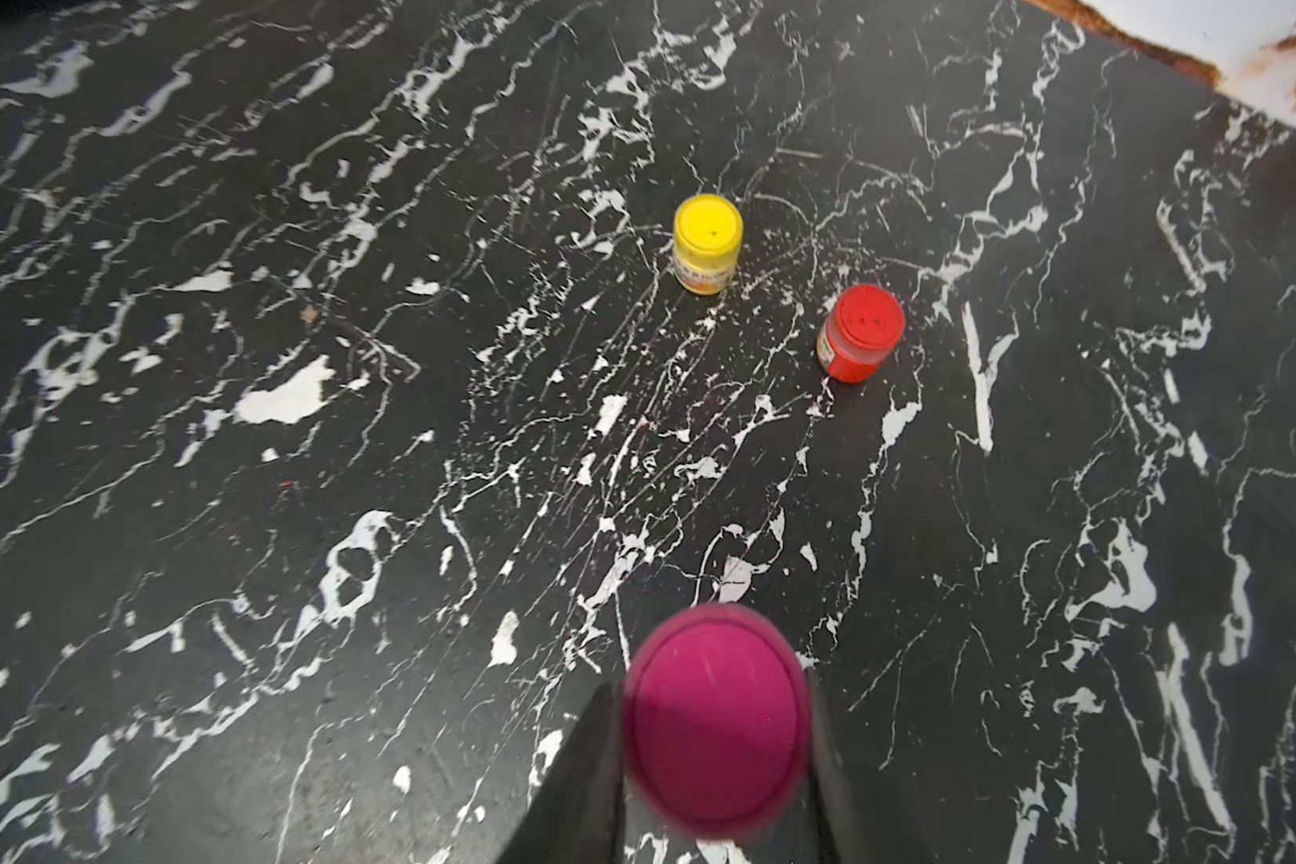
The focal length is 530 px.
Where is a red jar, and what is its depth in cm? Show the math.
Location: (862, 330)
Edge pixels: (828, 316), (890, 353)
Size in the image = sqrt((890 - 828)^2 + (353 - 316)^2) = 72 px
Actual size ≈ 3.2 cm
Depth = focal length * actual size / size in the image = 530 * 3.2 / 72 = 23.6 cm
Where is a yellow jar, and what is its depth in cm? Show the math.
Location: (709, 221)
Edge pixels: (673, 242), (739, 247)
Size in the image = sqrt((739 - 673)^2 + (247 - 242)^2) = 66 px
Actual size ≈ 3.2 cm
Depth = focal length * actual size / size in the image = 530 * 3.2 / 66 = 25.7 cm
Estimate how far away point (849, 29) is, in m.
0.362
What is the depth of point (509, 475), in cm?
23.9
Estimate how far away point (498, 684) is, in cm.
21.2
